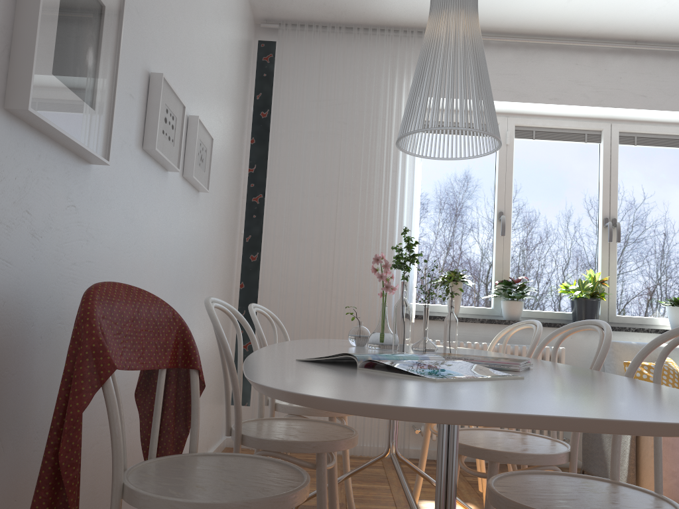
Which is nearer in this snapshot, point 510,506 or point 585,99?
point 510,506

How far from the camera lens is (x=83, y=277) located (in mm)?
1612

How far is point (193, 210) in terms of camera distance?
9.01ft

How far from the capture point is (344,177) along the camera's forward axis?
156 inches

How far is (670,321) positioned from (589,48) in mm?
1980

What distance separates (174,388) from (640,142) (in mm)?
4010

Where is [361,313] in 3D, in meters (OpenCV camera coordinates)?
(0.14, 0.32, 3.86)

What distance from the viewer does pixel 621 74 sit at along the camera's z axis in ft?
13.5

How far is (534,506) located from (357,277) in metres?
2.72

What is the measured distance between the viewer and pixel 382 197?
155 inches

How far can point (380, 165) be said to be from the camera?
395 centimetres

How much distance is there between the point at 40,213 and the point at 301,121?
279 centimetres

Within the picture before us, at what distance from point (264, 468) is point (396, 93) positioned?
314cm

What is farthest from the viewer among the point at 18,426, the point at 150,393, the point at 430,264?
the point at 430,264

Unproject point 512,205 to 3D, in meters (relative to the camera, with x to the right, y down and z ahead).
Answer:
(1.25, -0.43, 4.24)

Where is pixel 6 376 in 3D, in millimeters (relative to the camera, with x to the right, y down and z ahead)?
(-714, 239, 1260)

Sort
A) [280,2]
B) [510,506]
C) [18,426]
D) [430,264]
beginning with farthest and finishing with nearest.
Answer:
[430,264] > [280,2] > [18,426] > [510,506]

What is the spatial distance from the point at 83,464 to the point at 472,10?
1684mm

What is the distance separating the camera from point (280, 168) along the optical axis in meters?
3.94

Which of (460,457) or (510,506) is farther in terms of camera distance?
(460,457)

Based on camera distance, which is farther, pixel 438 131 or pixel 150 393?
pixel 438 131

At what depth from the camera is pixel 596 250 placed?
13.9 ft

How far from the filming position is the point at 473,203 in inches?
168
